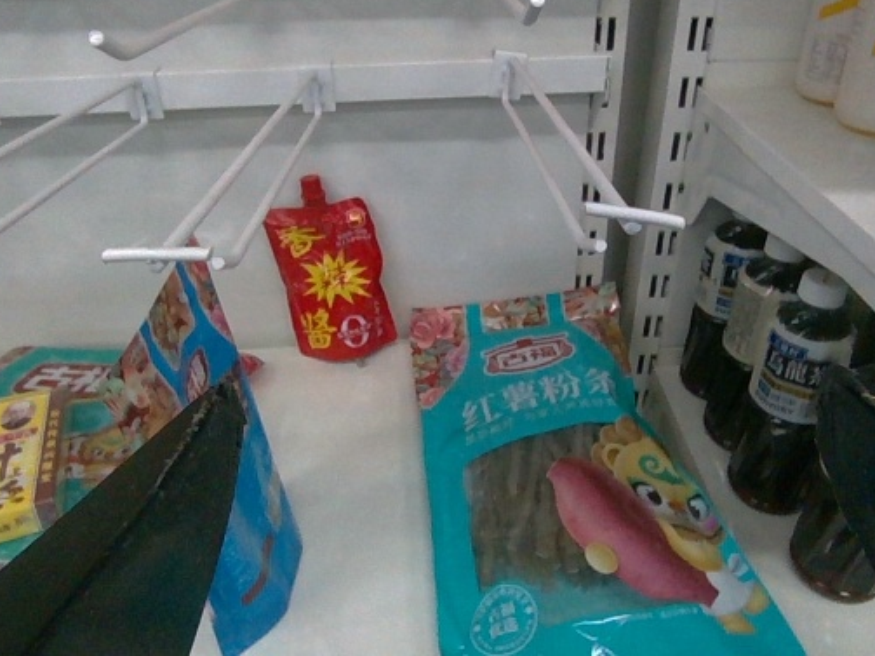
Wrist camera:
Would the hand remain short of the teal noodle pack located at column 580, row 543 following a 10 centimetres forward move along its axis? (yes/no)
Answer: yes
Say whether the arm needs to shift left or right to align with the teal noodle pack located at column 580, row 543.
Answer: right
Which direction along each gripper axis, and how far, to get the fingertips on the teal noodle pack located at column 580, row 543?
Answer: 6.5 centimetres to the right, then 29.7 centimetres down, then 20.2 centimetres forward
